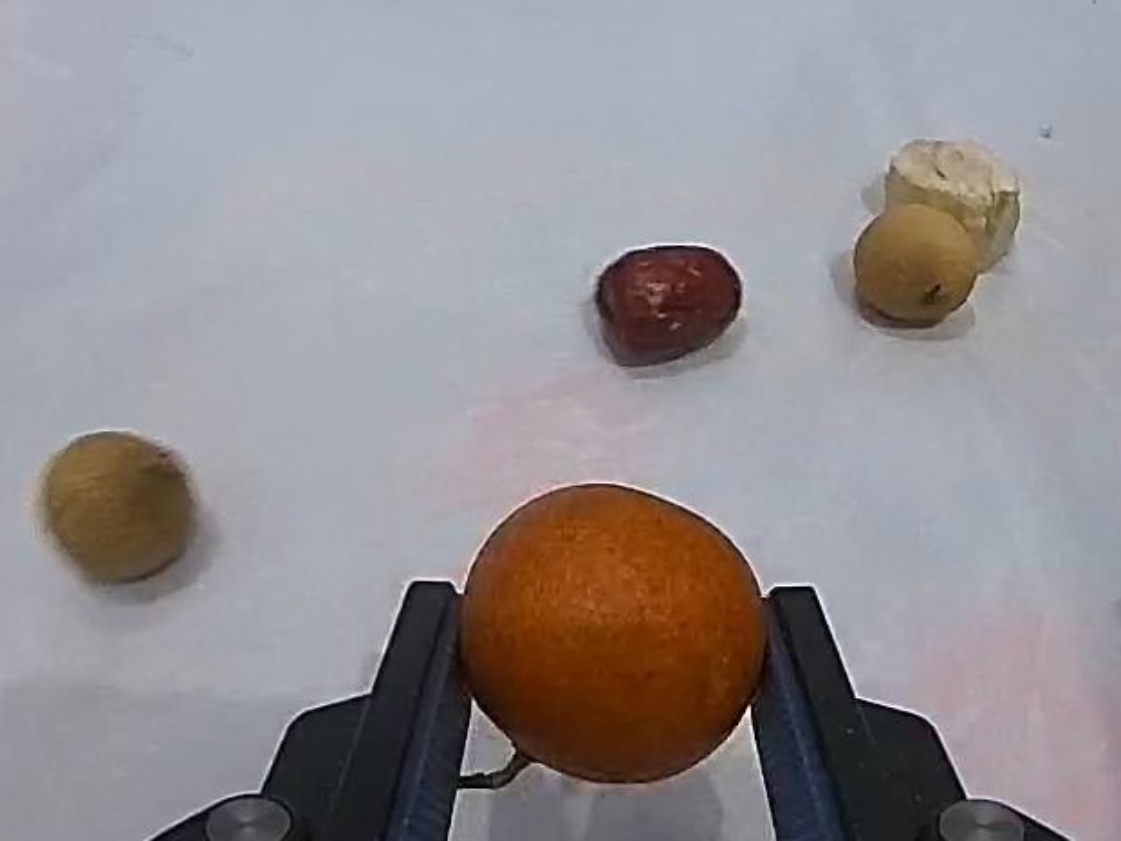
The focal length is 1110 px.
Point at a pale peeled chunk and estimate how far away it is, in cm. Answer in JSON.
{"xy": [955, 177], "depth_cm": 23.6}
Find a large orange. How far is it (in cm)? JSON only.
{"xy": [603, 610], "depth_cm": 10.0}
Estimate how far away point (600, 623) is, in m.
0.100
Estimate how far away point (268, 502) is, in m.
0.183
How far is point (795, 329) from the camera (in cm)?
22.2
